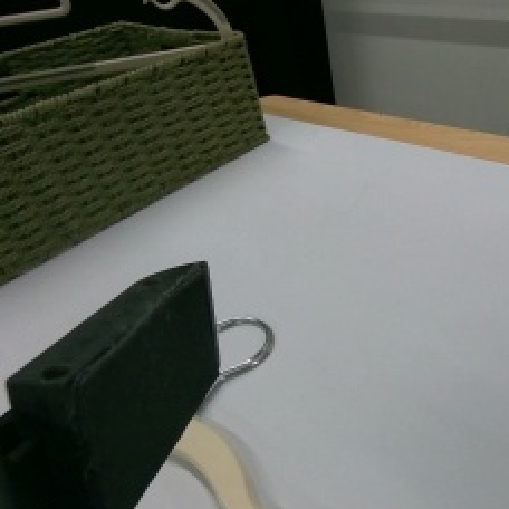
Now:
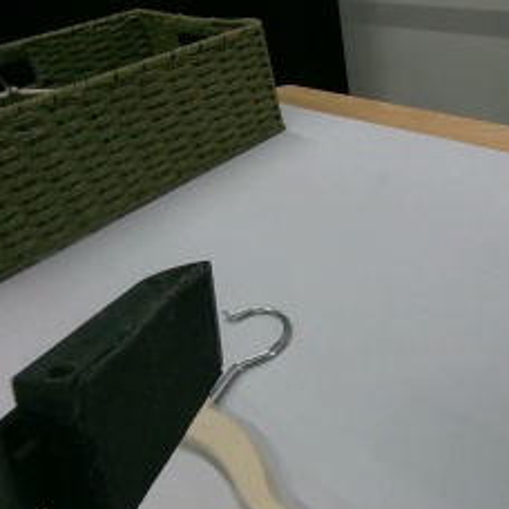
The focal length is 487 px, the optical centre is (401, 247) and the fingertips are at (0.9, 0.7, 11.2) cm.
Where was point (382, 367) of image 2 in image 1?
[364, 374]
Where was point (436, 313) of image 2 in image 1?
[419, 320]
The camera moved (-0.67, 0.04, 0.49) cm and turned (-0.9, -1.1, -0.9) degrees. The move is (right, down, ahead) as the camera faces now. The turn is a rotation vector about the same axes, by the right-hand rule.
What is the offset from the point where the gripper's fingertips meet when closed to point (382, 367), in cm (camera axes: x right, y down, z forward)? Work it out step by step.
Match in image 1: (364, 374)
Lens distortion: small, but there's too little parallax to triangulate reliably
Depth by eye: about 28.6 cm
Right of the camera = (x - centre x) * depth / focal length = (382 - 401) * 28.6 / 487 = -1.1 cm
Down from the camera = (y - centre y) * depth / focal length = (367 - 247) * 28.6 / 487 = 7.0 cm
Offset = (right, down, depth) - fingertips = (-1.1, 7.0, 28.6) - (0.9, 0.7, 11.2) = (-2.0, 6.3, 17.4) cm
If I closed now, would that point be between the fingertips? no
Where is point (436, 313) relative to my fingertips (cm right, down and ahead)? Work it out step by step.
Match in image 1: (419, 320)
Lens distortion: small
With the camera's turn undone = (419, 320) rotated by (0.9, 1.1, 0.9) degrees = (427, 313)
Parallax in x = 427 - 436 = -9 px, too small to triangulate
Depth by eye: about 31.4 cm
Right of the camera = (x - centre x) * depth / focal length = (436 - 401) * 31.4 / 487 = 2.3 cm
Down from the camera = (y - centre y) * depth / focal length = (313 - 247) * 31.4 / 487 = 4.3 cm
Offset = (right, down, depth) - fingertips = (2.3, 4.3, 31.4) - (0.9, 0.7, 11.2) = (1.4, 3.6, 20.2) cm
If I closed now, would that point be between the fingertips? no
